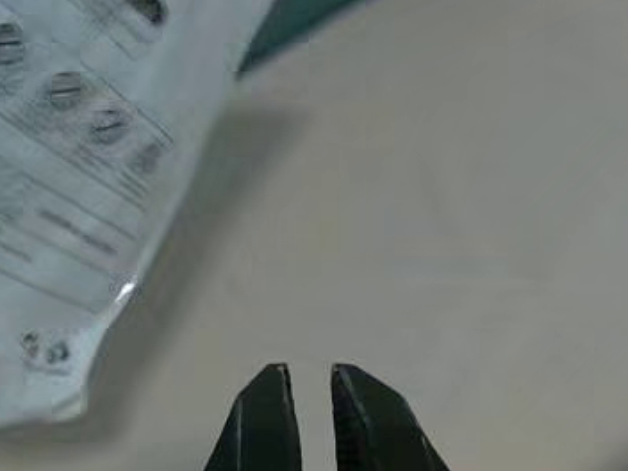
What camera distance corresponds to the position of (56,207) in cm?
25.5

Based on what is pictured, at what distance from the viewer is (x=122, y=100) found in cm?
26.7

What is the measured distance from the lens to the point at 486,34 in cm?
78.8

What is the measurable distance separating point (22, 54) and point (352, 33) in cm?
60.3

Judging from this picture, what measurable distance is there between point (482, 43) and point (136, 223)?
584 mm

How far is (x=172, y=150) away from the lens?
29.4 cm

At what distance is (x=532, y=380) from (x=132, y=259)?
0.824 ft

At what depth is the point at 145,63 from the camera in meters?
0.274

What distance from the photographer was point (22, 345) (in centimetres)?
25.0

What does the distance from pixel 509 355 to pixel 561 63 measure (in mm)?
433

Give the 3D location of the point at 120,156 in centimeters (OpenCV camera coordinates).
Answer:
(-7.4, -3.0, 27.2)

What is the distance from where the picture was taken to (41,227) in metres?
0.252

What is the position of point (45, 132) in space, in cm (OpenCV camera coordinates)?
(-9.2, -3.5, 24.4)

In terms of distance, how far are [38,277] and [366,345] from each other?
0.802 feet

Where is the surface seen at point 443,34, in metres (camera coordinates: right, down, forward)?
(0.134, -0.209, 0.789)

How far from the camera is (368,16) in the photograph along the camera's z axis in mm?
814

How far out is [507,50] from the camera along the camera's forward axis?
77.5cm

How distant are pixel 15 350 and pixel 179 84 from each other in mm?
122
